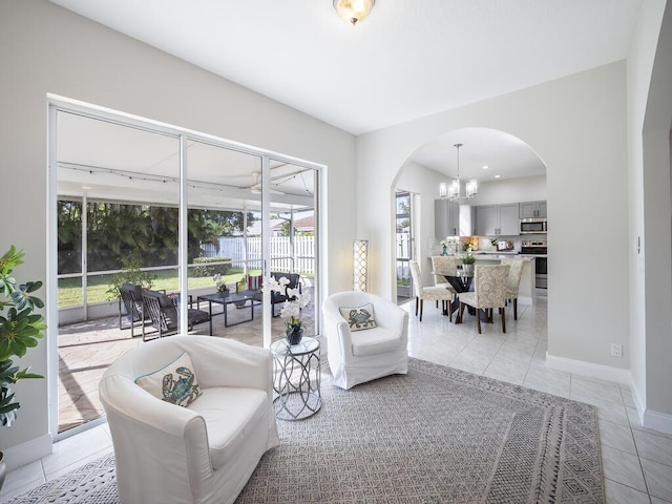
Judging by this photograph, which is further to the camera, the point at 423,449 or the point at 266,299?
the point at 266,299

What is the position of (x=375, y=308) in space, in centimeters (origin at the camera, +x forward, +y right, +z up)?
(341, 44, -63)

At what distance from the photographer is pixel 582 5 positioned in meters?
2.17

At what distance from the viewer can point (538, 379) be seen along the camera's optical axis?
2998 mm

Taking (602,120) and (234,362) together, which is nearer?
(234,362)

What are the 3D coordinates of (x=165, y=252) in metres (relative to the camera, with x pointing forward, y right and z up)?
(2.77, -1.55, 0.00)

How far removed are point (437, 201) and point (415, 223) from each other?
1.01 meters

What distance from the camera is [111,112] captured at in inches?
94.8

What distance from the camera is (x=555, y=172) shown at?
10.4 feet

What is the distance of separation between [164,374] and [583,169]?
3978 mm

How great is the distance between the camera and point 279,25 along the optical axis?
2.34 m

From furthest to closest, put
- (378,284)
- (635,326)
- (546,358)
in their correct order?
(378,284), (546,358), (635,326)

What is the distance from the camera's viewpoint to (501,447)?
2.03m

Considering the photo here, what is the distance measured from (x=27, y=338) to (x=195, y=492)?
1.13 meters

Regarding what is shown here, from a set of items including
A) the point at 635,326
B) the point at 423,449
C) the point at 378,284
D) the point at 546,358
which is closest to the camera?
the point at 423,449

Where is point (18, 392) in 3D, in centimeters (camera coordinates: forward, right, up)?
(194, -201, -89)

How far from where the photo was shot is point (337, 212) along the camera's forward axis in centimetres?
443

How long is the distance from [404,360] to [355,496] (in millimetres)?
1582

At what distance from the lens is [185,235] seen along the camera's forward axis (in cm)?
287

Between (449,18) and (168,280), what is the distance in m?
3.15

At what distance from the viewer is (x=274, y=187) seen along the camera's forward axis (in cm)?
376

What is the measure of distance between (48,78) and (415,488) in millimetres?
3465

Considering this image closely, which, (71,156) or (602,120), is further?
(602,120)
